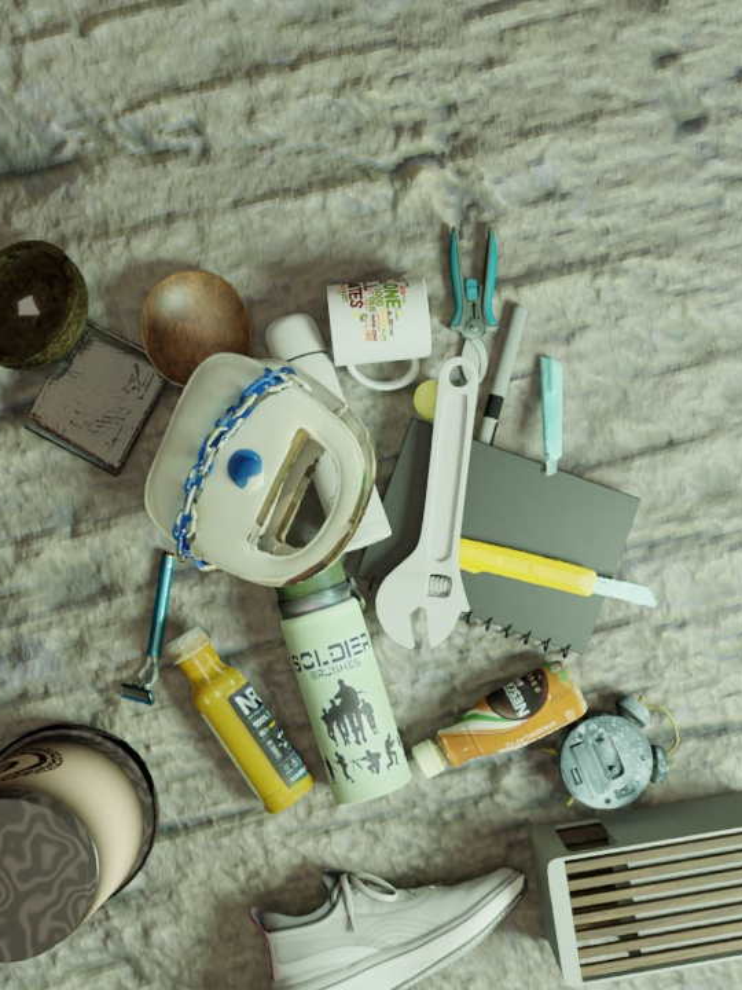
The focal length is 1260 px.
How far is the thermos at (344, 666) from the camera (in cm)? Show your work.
Edges: (310, 577), (375, 799)
Physical span parallel to the image plane ≈ 21.5 cm
Span in pixels = √((375 − 310)² + (799 − 577)²) = 231 px
Depth = focal length × physical span / span in pixels = 1260 × 21.5 / 231 = 117.3 cm
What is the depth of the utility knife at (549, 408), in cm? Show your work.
Edges: (550, 356), (556, 474)
Physical span parallel to the image plane ≈ 11.2 cm
Span in pixels = √((556 − 550)² + (474 − 356)²) = 118 px
Depth = focal length × physical span / span in pixels = 1260 × 11.2 / 118 = 119.6 cm
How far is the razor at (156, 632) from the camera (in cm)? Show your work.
Edges: (160, 554), (137, 703)
Physical span parallel to the image plane ≈ 14.3 cm
Span in pixels = √((160 − 137)² + (703 − 554)²) = 151 px
Depth = focal length × physical span / span in pixels = 1260 × 14.3 / 151 = 119.3 cm
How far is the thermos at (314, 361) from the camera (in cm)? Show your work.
Edges: (286, 316), (373, 543)
Physical span parallel to the image plane ≈ 22.6 cm
Span in pixels = √((373 − 286)² + (543 − 316)²) = 243 px
Depth = focal length × physical span / span in pixels = 1260 × 22.6 / 243 = 117.2 cm
